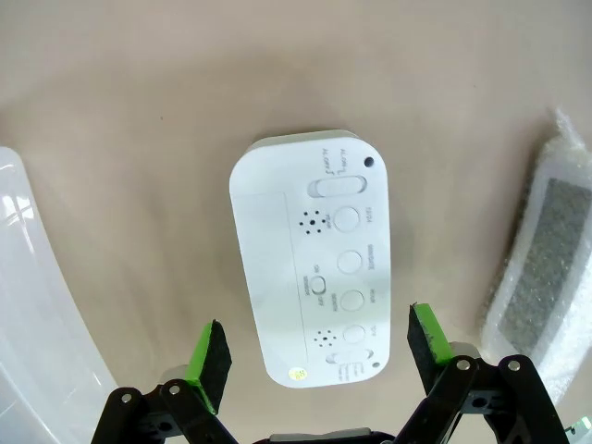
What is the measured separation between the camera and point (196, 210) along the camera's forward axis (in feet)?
0.638

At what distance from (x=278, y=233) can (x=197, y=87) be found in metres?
0.097

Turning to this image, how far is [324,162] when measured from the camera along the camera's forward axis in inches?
5.48

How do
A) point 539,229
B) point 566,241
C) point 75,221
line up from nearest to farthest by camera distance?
point 566,241 < point 539,229 < point 75,221

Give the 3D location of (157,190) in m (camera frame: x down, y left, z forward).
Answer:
(-0.022, 0.083, 0.190)

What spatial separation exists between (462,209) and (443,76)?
0.084 meters

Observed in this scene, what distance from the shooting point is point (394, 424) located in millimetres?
260

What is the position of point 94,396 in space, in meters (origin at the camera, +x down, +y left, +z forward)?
(0.163, 0.192, 0.250)

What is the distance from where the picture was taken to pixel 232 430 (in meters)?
0.259

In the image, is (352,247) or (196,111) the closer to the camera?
(352,247)

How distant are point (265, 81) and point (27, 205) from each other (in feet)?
0.621

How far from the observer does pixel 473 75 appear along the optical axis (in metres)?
0.169

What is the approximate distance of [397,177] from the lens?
0.190 metres

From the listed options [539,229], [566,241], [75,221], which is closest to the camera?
[566,241]

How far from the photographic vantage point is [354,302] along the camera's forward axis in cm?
16.1

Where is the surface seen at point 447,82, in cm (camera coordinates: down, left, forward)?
(-8.5, -8.9, 17.1)

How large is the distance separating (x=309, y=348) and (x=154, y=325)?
0.397ft

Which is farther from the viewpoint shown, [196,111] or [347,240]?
[196,111]

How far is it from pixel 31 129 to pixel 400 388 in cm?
34.2

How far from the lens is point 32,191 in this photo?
0.186 meters

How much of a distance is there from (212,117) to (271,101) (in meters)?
0.034

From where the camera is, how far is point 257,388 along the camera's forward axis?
0.789 ft
